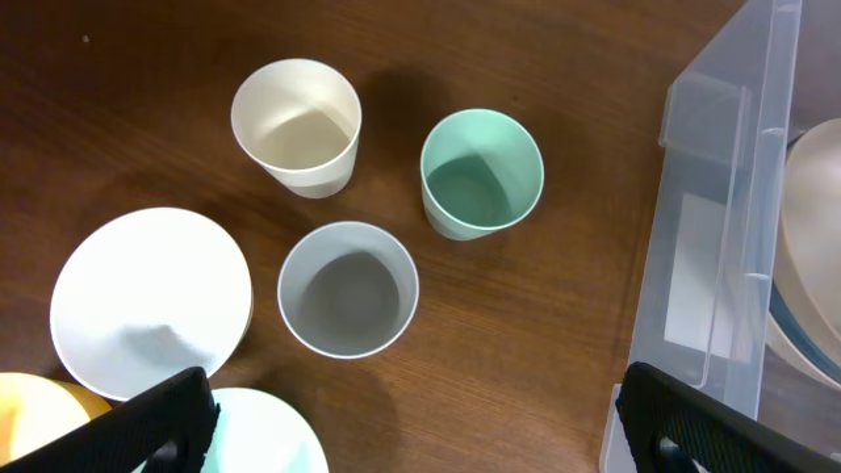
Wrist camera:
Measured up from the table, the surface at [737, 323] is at 5.0 inches.
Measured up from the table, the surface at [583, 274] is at 0.0 inches.
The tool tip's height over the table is 9.0 inches.
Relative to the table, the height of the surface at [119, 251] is 1.3 inches.
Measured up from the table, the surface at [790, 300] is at 2.6 inches.
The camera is 12.9 inches above the table.
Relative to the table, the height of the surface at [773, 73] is 5.4 inches.
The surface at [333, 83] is 3.1 inches above the table.
